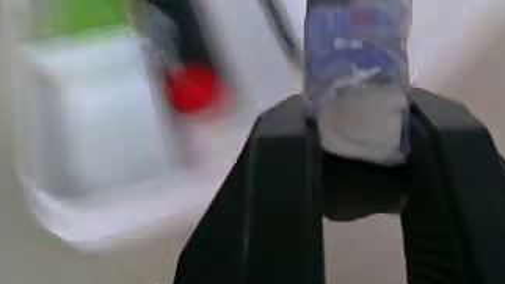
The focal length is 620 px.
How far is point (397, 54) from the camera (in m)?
0.087
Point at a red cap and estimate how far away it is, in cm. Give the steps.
Pixel: (192, 87)
Edge pixels: (168, 99), (217, 77)
Apparent size = √((217 − 168)² + (99 − 77)²) = 54 px
Physical size ≈ 1.7 cm
Depth = focal length × physical size ÷ apparent size = 620 × 1.7 ÷ 54 = 19.5 cm
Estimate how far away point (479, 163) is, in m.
0.072
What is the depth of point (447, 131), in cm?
7.7
